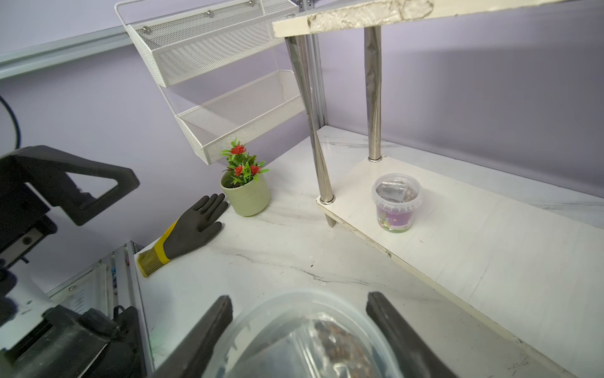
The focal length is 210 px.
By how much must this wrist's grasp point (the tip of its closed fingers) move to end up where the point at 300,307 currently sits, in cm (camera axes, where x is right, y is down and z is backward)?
(0.0, -0.5, 1.1)

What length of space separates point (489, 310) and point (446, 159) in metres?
0.38

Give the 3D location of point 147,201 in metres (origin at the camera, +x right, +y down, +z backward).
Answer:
(-0.399, 0.043, -0.560)

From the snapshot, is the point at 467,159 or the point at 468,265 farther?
the point at 467,159

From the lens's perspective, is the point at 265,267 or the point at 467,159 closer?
the point at 265,267

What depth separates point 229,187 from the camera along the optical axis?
1.653 ft

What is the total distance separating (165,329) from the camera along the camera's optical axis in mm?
369

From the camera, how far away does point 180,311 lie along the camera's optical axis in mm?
388

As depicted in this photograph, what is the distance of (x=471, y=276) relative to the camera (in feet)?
0.87

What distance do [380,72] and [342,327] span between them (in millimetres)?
393

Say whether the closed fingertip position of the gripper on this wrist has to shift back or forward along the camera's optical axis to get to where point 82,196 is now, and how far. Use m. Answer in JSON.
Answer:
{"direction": "forward", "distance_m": 0.086}

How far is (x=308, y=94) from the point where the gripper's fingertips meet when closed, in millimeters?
260

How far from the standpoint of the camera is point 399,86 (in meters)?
0.57

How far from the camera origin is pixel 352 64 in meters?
0.65

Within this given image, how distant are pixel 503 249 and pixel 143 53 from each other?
655 mm

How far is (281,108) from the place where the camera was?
0.53 meters

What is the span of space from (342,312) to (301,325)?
0.02 m

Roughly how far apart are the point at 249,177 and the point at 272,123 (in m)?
0.16

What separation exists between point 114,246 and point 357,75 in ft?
2.68

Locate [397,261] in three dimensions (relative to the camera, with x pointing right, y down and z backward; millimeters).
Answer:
(146, 105, -310)

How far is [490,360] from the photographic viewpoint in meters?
0.25

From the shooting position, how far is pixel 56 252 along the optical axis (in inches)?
19.05

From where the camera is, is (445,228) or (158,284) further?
(158,284)

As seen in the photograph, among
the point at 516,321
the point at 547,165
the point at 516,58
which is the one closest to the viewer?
the point at 516,321

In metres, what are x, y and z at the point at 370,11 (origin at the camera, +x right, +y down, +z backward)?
(0.055, -0.122, -0.160)

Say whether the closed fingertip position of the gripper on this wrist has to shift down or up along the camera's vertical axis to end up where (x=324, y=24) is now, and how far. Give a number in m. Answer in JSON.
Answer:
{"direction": "up", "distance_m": 0.189}

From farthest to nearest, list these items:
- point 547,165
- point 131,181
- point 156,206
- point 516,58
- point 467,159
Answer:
point 156,206 > point 467,159 > point 547,165 > point 516,58 > point 131,181
